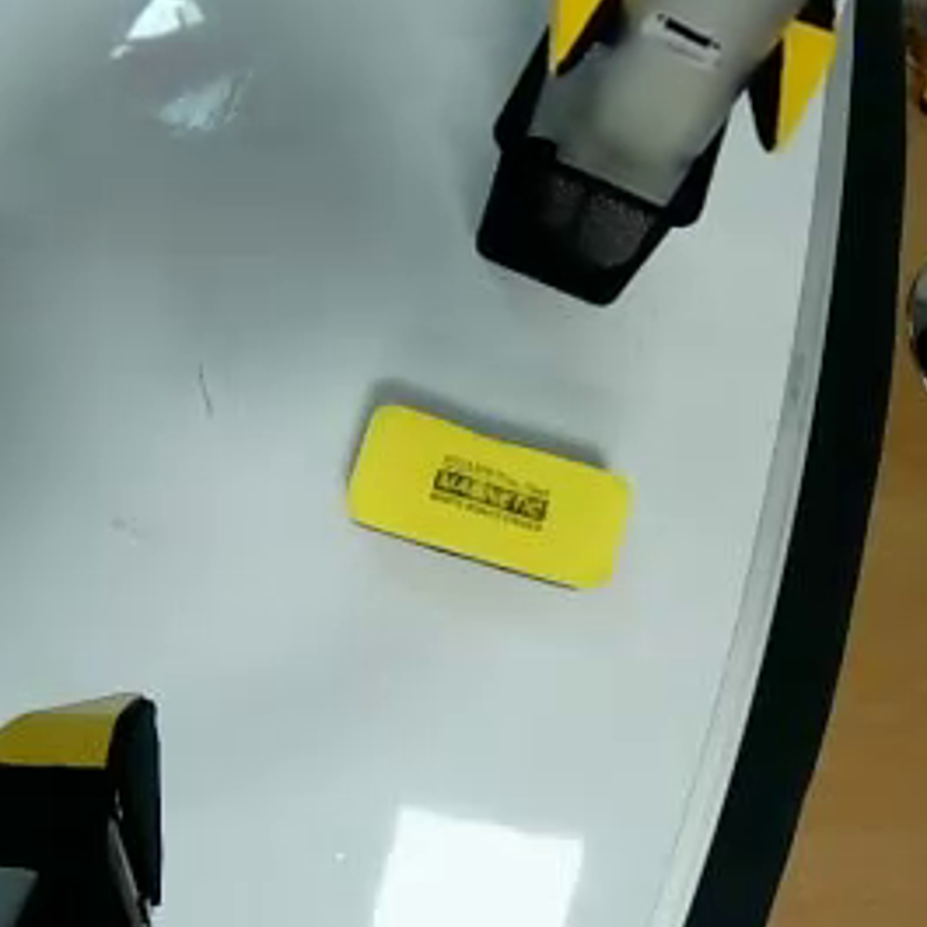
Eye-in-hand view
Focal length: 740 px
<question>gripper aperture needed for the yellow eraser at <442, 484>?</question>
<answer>About 1.9 in.</answer>
